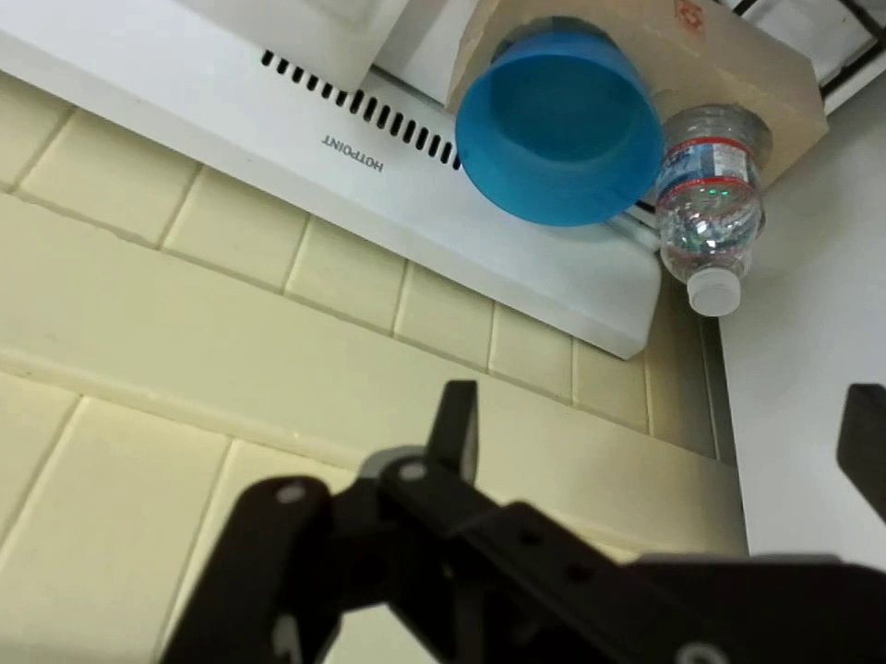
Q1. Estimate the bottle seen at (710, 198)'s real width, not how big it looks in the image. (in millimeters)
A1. approx. 63 millimeters

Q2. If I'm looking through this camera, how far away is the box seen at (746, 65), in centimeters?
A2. approx. 40.9 centimeters

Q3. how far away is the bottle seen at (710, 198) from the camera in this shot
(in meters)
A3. approx. 0.392 meters

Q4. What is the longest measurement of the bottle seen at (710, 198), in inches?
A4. approx. 5.0 inches

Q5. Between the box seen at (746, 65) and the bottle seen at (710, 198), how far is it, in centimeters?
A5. approx. 9.0 centimeters

